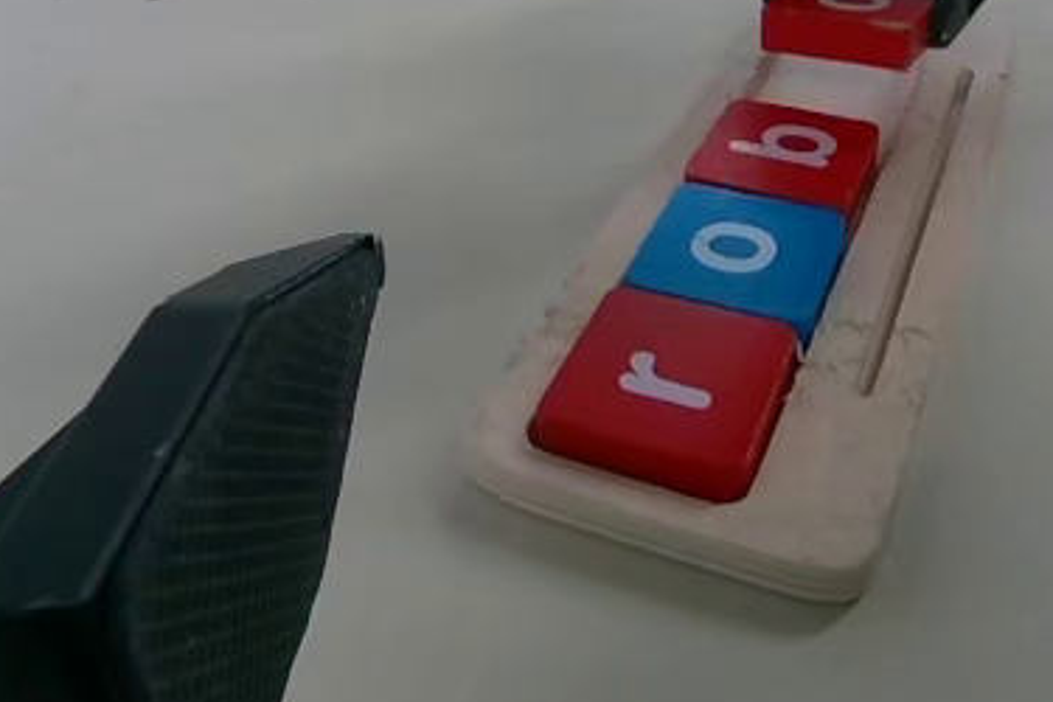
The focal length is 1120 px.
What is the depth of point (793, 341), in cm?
16.0
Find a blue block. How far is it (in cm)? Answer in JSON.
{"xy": [751, 254], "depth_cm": 17.6}
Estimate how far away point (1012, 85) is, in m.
0.234
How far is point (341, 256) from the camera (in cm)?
9.3
